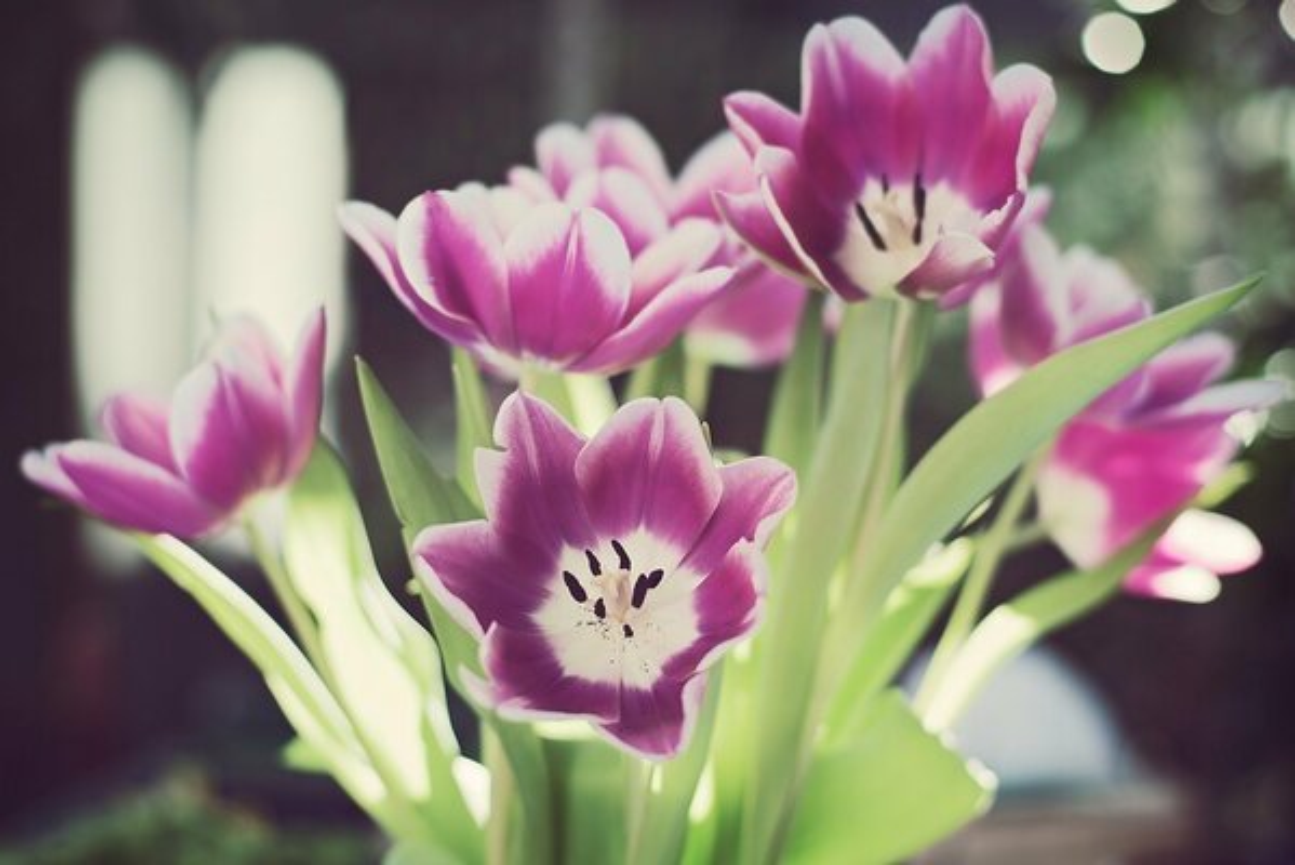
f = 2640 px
Guess how far the green leaf located at x=813, y=561 is from the lens. Use metres.
0.645 metres
is the spot at pixel x=1166, y=574 closer than 2 metres to the camera
yes
So is the tulip located at x=608, y=567 further from the camera than 0.33 metres, would you say?
yes
depth of the light purple tulip located at x=539, y=280
Use metres.
0.609 metres
For this image, determine the depth of the drooping tulip located at x=197, y=437. Use metres.
0.642 metres
